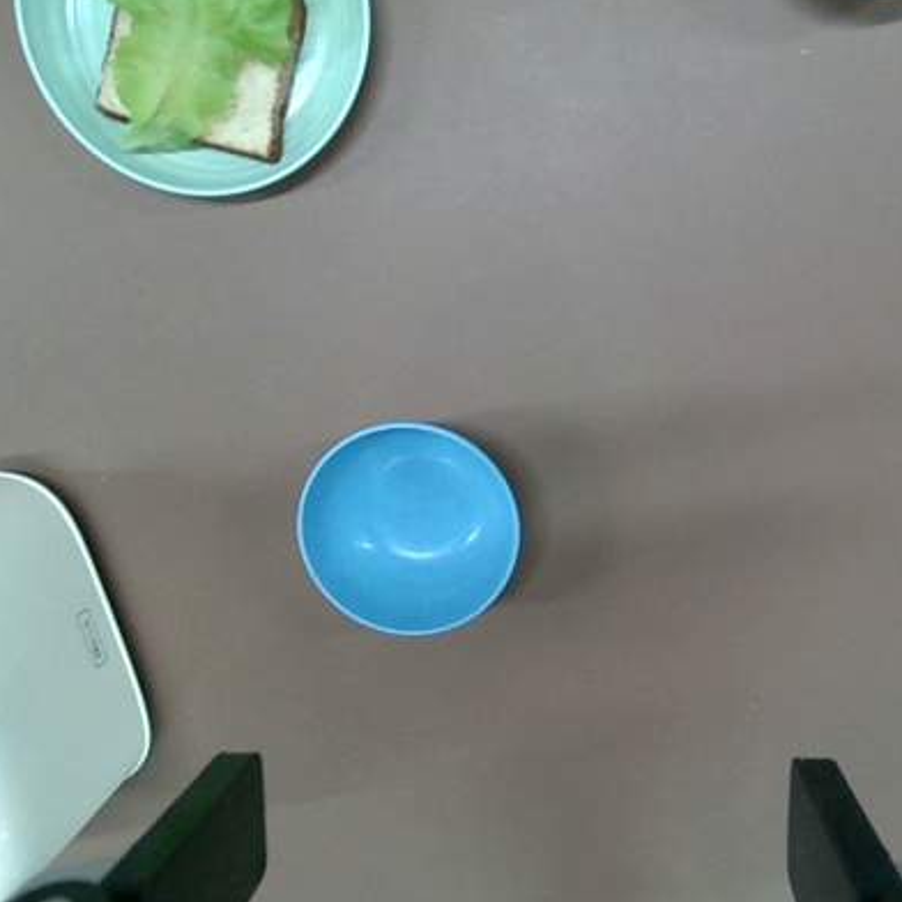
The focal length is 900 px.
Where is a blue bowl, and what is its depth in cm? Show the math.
Pixel: (408, 511)
Endpoints: (297, 529), (518, 529)
Span in the image = 518 − 297 = 221 px
Physical span ≈ 13.6 cm
Distance = focal length × physical span ÷ span in the image = 900 × 13.6 ÷ 221 = 55.4 cm
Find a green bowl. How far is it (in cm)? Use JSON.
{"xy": [65, 14], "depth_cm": 52.1}
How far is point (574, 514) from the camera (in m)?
0.598
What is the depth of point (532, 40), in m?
0.532
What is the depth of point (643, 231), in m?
0.556
